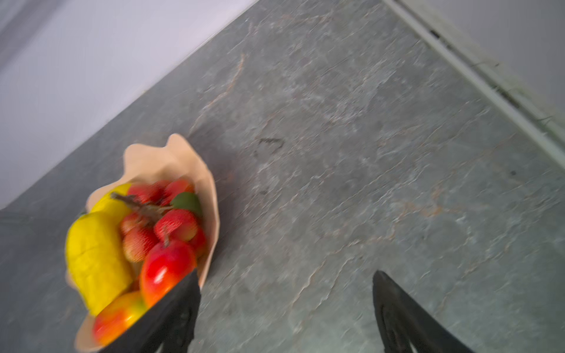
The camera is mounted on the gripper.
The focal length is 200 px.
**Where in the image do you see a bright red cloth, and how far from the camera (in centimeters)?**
I don't see the bright red cloth anywhere in the frame.

**Relative to the camera, is point (359, 290) farther off than point (219, 326)? Write 1 for yes and 0 for no.**
0

**Say how far the peach-pink scalloped fruit bowl at (153, 159) is from point (344, 156). Answer in centimeters. Use a full sentence.**
The distance from the peach-pink scalloped fruit bowl at (153, 159) to point (344, 156) is 28 cm.

